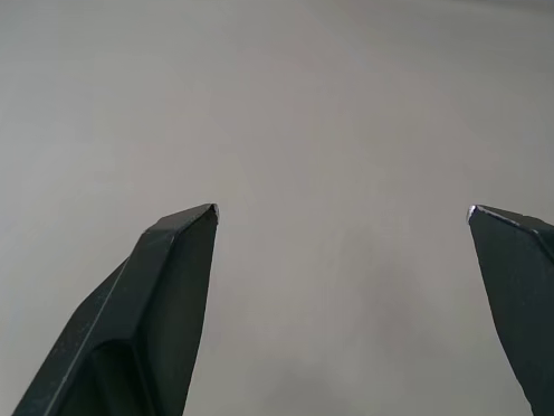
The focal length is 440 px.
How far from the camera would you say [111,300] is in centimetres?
6.7

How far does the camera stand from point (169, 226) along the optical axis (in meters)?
0.082

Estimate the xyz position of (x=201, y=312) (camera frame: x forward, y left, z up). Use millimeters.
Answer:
(90, 15, -21)

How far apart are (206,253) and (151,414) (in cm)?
3.3

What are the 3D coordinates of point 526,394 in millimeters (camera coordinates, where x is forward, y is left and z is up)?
(75, -44, -33)

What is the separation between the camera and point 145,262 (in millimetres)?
72

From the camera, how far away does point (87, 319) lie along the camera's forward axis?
6.5 cm

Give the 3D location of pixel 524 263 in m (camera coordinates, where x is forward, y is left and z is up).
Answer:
(0.076, -0.045, -0.010)

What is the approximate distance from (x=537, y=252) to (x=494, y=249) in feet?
0.054

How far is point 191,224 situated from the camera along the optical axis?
83 millimetres

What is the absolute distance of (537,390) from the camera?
0.071 metres

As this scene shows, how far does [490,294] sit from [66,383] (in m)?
0.079

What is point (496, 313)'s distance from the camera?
0.284 feet

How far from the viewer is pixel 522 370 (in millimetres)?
76

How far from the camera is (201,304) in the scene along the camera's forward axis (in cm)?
9.0
